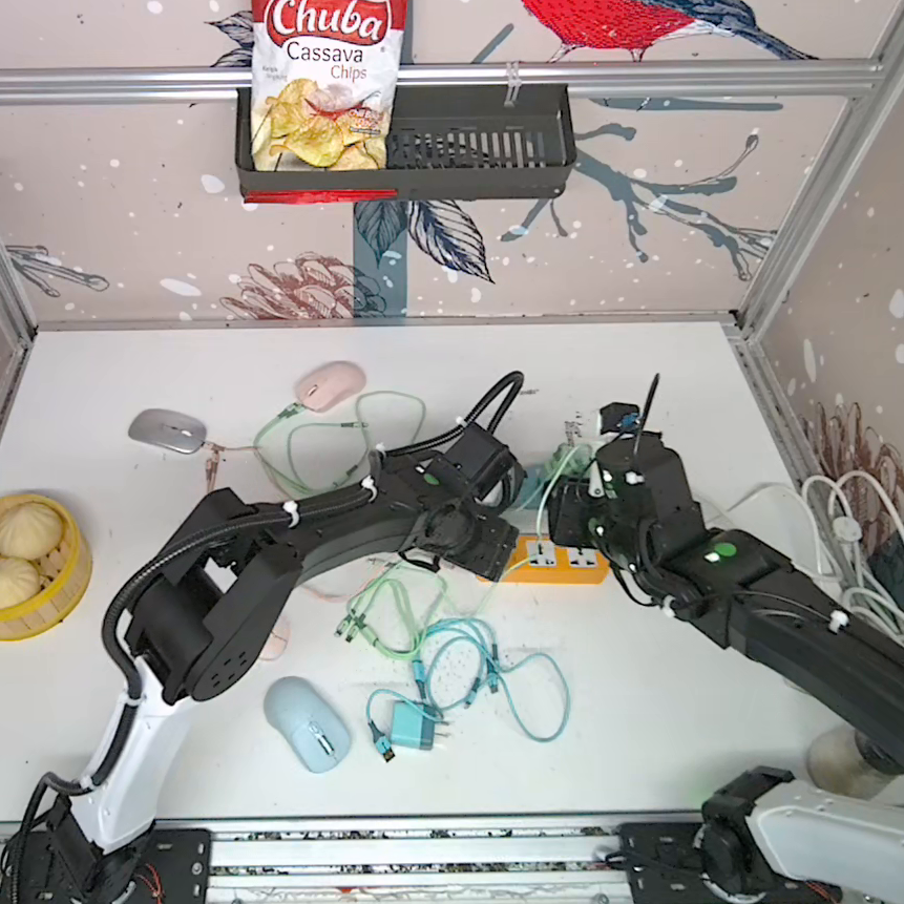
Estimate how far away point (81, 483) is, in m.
1.046
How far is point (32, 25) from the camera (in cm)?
91.6
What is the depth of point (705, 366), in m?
1.187
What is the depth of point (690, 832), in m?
0.759
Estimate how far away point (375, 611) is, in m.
0.924
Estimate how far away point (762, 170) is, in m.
1.078
